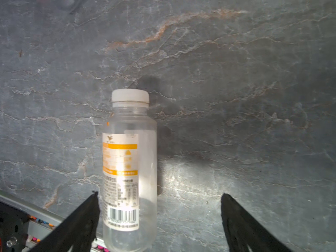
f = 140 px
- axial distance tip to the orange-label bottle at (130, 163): 1.5 in
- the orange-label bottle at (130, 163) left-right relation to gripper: left
